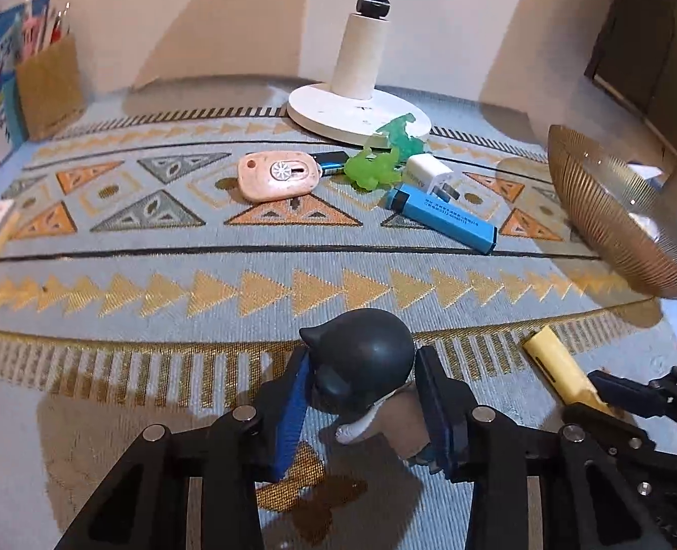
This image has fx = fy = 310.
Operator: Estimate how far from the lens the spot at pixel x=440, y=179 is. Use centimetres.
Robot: Approx. 21.3 centimetres.
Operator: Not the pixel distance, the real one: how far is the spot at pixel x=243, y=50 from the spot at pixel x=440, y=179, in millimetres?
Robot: Approx. 308 millimetres.
